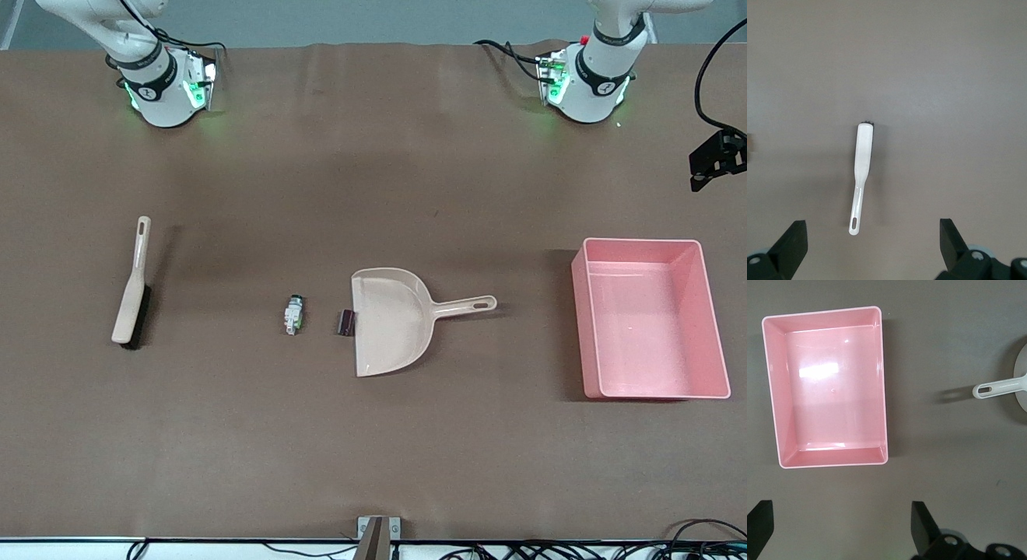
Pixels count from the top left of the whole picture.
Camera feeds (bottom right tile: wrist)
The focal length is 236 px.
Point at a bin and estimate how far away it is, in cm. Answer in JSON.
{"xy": [830, 387], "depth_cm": 58.2}
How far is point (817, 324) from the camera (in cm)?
52.8
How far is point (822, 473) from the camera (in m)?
0.62
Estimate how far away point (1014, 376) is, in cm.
55.8
